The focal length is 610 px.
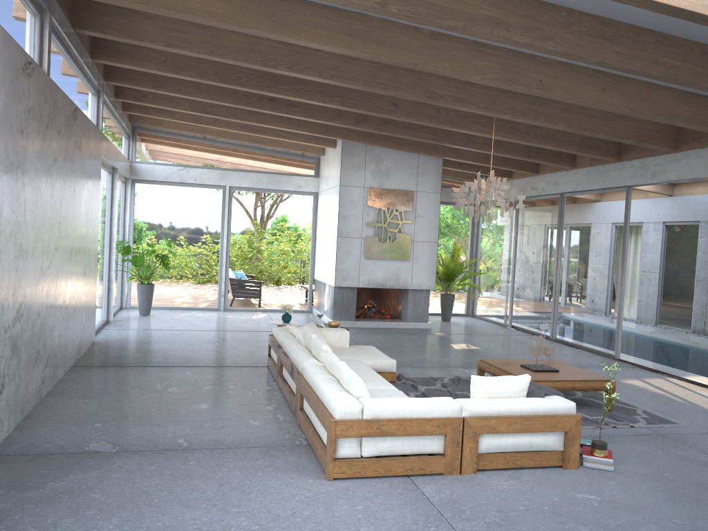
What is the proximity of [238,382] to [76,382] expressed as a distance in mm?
1701

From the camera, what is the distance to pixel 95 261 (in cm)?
865

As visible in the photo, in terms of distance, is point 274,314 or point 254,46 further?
point 274,314

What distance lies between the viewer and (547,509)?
394 cm

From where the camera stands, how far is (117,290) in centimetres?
1236

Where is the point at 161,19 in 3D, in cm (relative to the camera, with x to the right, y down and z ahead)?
(-211, -270, 673)

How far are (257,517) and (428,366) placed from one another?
5036 millimetres

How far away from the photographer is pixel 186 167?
506 inches

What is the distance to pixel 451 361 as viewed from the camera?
29.0ft

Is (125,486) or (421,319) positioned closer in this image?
(125,486)

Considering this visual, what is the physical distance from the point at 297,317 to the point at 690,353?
7.50 metres

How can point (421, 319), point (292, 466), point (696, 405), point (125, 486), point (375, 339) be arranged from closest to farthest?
1. point (125, 486)
2. point (292, 466)
3. point (696, 405)
4. point (375, 339)
5. point (421, 319)

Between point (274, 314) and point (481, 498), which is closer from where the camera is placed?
point (481, 498)

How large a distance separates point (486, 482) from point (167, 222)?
10103mm

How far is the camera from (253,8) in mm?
5825

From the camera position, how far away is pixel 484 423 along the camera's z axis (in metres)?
4.48

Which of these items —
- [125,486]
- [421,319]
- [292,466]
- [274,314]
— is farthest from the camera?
[274,314]

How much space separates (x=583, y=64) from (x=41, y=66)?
5450 mm

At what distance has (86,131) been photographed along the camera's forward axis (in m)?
7.53

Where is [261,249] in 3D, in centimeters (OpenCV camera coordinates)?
(-201, -35, 1338)

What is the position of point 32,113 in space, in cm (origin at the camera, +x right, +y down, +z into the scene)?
(-266, -126, 507)

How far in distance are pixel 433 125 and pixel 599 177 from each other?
321 centimetres

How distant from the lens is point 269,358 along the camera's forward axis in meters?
7.64
